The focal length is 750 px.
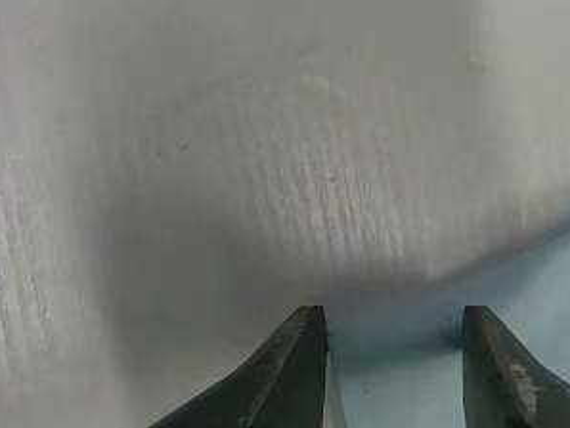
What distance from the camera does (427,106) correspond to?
152 mm

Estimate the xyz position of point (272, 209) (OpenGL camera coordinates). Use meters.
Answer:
(-0.002, 0.001, -0.147)

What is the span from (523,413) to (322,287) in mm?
68

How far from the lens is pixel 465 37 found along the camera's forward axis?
152 mm

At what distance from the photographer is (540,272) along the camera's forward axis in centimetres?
16.1

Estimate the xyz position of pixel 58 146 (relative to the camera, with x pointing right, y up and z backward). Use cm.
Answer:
(-3.9, 1.2, -13.8)

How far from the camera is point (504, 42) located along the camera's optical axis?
0.505 ft

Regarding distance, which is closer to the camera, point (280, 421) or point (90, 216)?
point (280, 421)

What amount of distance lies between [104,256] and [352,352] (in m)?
0.052

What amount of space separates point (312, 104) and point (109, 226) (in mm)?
44

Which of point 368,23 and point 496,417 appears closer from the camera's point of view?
point 496,417

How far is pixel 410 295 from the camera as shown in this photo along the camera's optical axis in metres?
0.155

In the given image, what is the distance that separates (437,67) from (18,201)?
0.272ft

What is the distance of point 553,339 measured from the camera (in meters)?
0.164

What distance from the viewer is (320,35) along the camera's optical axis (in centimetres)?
14.6

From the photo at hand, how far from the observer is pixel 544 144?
158 millimetres

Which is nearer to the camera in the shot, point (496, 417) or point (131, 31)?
point (496, 417)

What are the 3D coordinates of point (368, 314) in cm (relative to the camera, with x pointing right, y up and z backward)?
(1.7, -2.1, -15.3)

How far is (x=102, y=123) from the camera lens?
0.456ft
